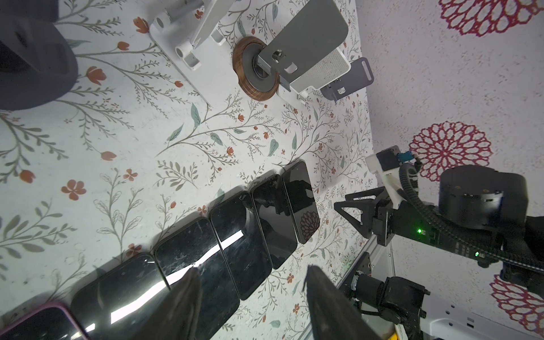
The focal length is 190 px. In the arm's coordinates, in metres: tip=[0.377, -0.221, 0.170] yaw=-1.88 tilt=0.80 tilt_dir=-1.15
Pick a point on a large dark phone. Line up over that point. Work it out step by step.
Large dark phone: pixel (233, 217)
Where the gripper would land: (166, 218)
Error right in the image ≈ 0.087 m
Error up in the image ≈ -0.010 m
Image right, in the arm's axes = (cos(yaw), sin(yaw)) = (cos(-1.88), sin(-1.88)) = (-0.304, -0.953)
Image up, in the arm's axes = (-sin(yaw), cos(yaw)) = (0.953, -0.304)
Move = error right * image right + error up * image up = 0.087 * (-0.304, -0.953) + (-0.010) * (0.953, -0.304) = (-0.036, -0.080) m
New position = tip + move = (0.377, -0.221) + (-0.036, -0.080) = (0.341, -0.301) m
Length of the move = sqrt((-0.036)^2 + (-0.080)^2) = 0.088 m
Already lined up (within 0.02 m)? 0.088 >= 0.02, so no
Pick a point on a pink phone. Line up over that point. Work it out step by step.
Pink phone: pixel (50, 322)
Where the gripper would land: (166, 218)
Error right in the image ≈ -0.094 m
Error up in the image ≈ -0.069 m
Image right, in the arm's axes = (cos(yaw), sin(yaw)) = (cos(-1.88), sin(-1.88)) = (-0.304, -0.953)
Image up, in the arm's axes = (-sin(yaw), cos(yaw)) = (0.953, -0.304)
Move = error right * image right + error up * image up = -0.094 * (-0.304, -0.953) + (-0.069) * (0.953, -0.304) = (-0.037, 0.111) m
New position = tip + move = (0.377, -0.221) + (-0.037, 0.111) = (0.340, -0.110) m
Length of the move = sqrt((-0.037)^2 + 0.111^2) = 0.117 m
Already lined up (within 0.02 m)? 0.117 >= 0.02, so no
